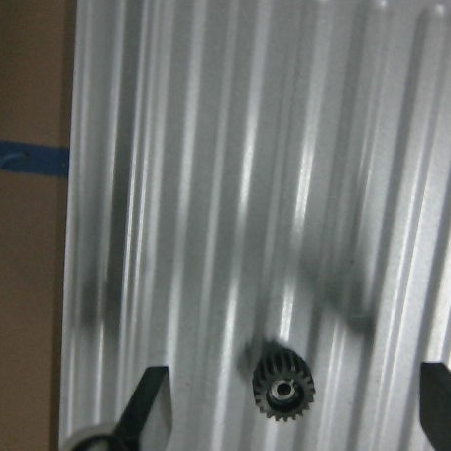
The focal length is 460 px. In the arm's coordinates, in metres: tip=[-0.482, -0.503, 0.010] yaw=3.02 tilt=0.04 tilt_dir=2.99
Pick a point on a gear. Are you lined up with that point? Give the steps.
Gear: pixel (283, 391)
Going straight down, the gripper lands at: (292, 379)
Offset right in the image: about -0.003 m
Offset up in the image: about -0.005 m
Image right, in the arm's axes = (cos(yaw), sin(yaw)) = (cos(3.02), sin(3.02)) = (-0.993, 0.121)
Image up, in the arm's axes = (-sin(yaw), cos(yaw)) = (-0.121, -0.993)
Move = offset right * image right + offset up * image up = -0.003 * (-0.993, 0.121) + (-0.005) * (-0.121, -0.993) = (0.004, 0.005) m
New position = tip + move = (-0.482, -0.503) + (0.004, 0.005) = (-0.478, -0.498) m
Distance to move = sqrt(0.004^2 + 0.005^2) = 0.006 m
Lined up (within 0.02 m)? 0.006 < 0.02, so yes
